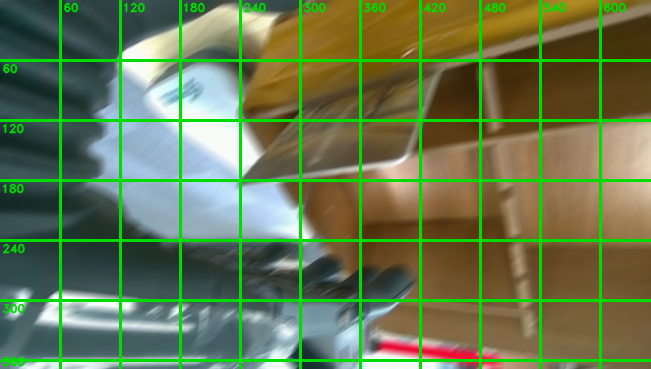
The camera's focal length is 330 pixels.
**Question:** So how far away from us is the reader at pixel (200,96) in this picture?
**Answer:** roughly 203 millimeters

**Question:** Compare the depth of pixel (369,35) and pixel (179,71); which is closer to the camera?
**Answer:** pixel (369,35)

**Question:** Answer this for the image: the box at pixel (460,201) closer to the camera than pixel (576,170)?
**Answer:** no

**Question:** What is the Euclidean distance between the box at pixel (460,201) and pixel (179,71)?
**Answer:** roughly 183 millimeters

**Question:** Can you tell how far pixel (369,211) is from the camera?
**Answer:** roughly 225 millimeters

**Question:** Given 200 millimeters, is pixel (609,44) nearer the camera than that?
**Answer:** yes

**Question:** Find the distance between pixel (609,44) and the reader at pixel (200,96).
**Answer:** roughly 195 millimeters

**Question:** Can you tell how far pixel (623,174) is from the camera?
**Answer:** roughly 149 millimeters

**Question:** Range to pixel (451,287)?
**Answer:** roughly 184 millimeters

